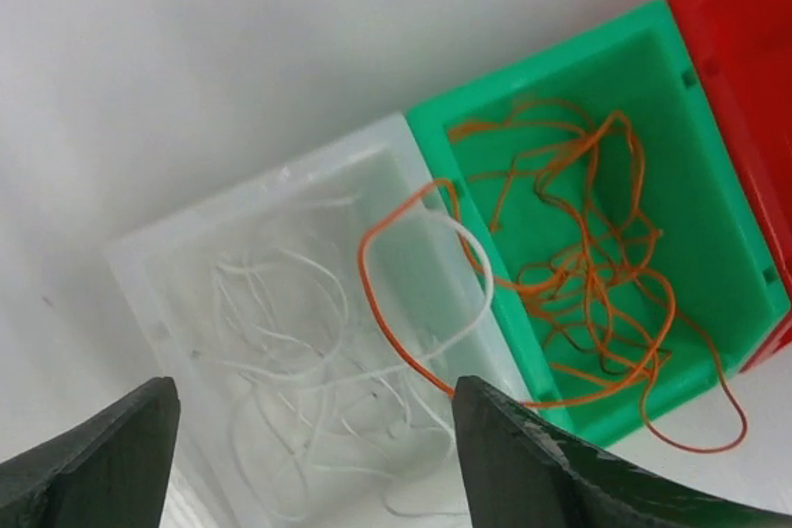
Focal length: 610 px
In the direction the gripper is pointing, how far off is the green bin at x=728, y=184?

11.5 cm more.

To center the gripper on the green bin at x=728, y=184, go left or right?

right

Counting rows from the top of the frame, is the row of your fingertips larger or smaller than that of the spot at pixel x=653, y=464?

The row number is smaller for the fingertips.

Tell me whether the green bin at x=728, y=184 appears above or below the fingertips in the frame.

In the frame, the green bin at x=728, y=184 is above the fingertips.

